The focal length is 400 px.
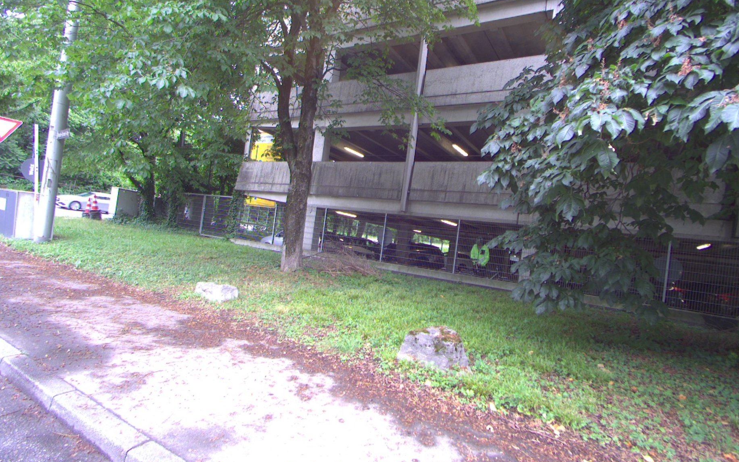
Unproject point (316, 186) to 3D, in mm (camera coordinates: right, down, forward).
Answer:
(-1904, -1553, 14548)

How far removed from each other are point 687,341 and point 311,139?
773 cm

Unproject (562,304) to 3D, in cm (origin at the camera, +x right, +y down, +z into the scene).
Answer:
(233, 85, 474)

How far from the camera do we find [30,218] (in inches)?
422

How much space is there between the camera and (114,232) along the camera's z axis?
14517 mm

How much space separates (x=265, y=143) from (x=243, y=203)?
14.5 m

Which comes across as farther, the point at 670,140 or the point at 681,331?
the point at 681,331

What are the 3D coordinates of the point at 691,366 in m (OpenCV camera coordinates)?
(4.00, 1.63, 4.85)

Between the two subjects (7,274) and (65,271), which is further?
(65,271)

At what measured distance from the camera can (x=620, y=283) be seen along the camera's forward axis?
14.2ft

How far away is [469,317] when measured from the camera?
20.7ft

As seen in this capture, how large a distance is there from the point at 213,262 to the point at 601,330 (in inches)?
329

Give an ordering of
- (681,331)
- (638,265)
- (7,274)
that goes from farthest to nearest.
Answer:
1. (7,274)
2. (681,331)
3. (638,265)

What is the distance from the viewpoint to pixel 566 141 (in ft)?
8.82

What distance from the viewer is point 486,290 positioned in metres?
9.62

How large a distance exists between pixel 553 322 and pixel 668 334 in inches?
69.2

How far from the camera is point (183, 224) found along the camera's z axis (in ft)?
73.2

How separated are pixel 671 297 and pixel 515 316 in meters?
4.87

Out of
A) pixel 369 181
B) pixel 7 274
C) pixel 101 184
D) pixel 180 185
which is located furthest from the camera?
pixel 101 184

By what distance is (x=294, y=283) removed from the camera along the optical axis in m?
7.91

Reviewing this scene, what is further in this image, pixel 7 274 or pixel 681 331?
pixel 7 274

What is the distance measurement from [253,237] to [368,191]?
23.1 feet

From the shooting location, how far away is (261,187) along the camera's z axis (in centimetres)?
1616
